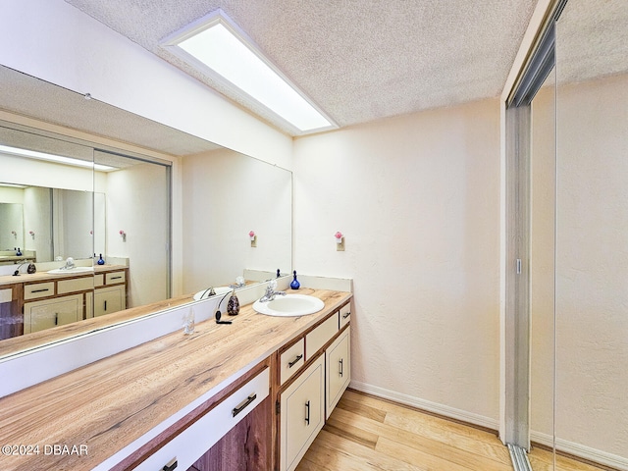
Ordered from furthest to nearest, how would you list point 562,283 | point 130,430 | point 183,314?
point 183,314
point 562,283
point 130,430

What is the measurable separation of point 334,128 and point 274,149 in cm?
55

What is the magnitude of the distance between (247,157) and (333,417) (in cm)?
204

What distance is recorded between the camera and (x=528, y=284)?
1474 mm

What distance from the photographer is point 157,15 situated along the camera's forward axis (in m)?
1.06

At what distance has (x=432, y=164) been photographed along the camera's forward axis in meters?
1.85

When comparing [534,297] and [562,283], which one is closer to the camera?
[562,283]

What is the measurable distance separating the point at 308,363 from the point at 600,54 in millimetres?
1903

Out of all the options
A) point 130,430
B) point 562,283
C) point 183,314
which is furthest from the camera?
point 183,314

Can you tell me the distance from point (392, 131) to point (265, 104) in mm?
1003

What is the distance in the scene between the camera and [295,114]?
1973 millimetres

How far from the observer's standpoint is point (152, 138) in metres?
1.31

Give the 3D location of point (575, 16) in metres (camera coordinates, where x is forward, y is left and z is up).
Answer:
(0.92, -0.98, 0.82)

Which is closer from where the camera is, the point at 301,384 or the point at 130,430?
the point at 130,430

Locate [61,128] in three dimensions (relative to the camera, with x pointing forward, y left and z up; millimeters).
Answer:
(1019, 1039, 442)

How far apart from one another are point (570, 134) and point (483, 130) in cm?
72

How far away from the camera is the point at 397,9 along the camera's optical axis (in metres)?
1.02

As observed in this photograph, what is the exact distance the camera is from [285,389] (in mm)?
1219

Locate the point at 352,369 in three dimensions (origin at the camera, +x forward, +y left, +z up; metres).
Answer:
(2.13, -0.33, -1.15)

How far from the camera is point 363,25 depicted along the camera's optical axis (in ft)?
3.61

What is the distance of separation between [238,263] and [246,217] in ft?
1.24

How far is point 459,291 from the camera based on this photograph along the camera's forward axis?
1.78 meters

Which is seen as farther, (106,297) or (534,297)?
(534,297)
